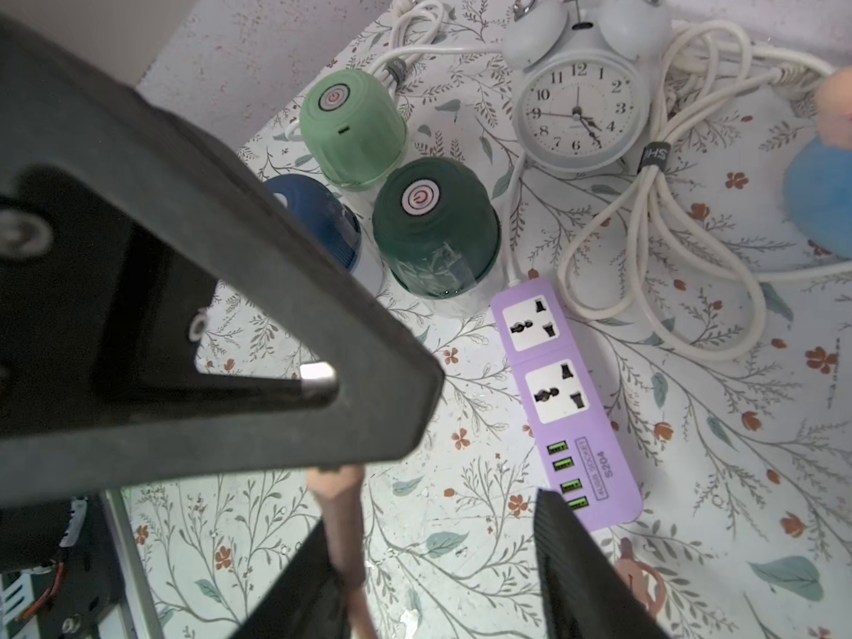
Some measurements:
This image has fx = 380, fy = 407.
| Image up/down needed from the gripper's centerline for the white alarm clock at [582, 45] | Up |
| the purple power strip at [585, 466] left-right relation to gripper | Right |
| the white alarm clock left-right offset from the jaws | 3.5 inches to the right |
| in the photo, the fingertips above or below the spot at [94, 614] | Above |
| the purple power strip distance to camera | 9.3 inches |
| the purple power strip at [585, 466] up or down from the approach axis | Down |
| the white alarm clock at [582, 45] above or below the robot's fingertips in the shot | Above |
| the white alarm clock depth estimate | 10.1 inches |
